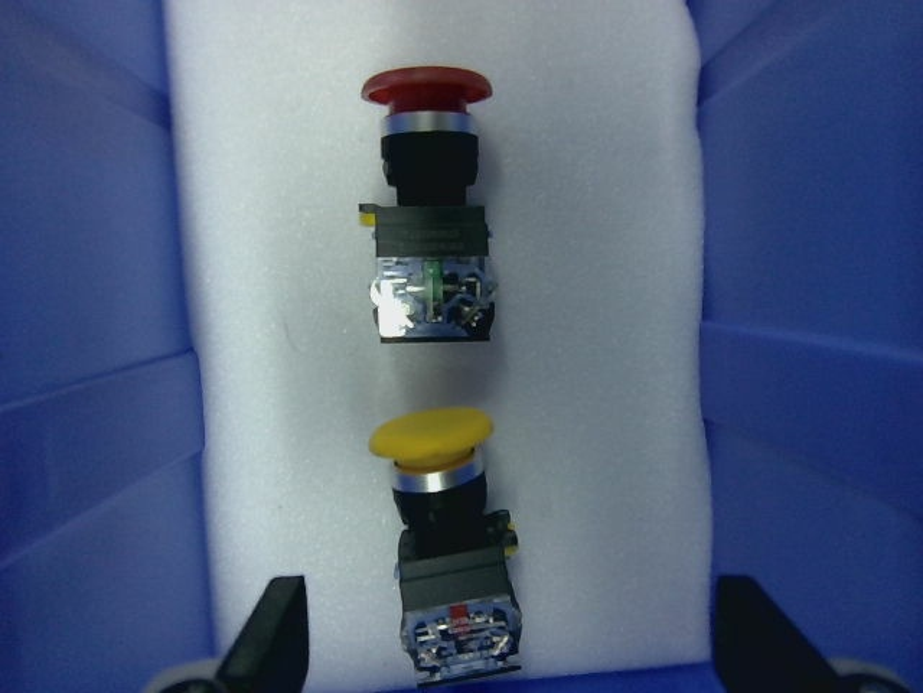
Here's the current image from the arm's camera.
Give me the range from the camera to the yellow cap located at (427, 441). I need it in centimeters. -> Looks like 19.8cm.
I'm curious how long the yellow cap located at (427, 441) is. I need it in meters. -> Estimated 0.038m.
